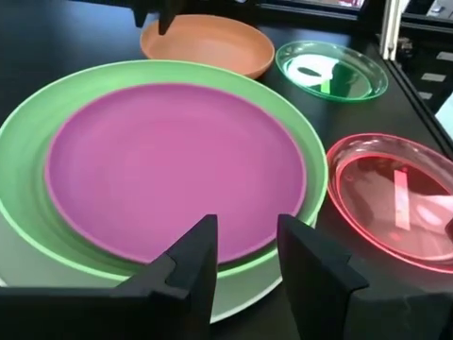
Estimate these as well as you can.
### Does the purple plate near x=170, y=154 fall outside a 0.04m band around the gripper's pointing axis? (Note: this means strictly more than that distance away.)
yes

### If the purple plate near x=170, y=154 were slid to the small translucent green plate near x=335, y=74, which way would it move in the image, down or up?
up

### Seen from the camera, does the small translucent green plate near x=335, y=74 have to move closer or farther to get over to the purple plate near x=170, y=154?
closer

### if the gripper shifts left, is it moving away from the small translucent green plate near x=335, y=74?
yes

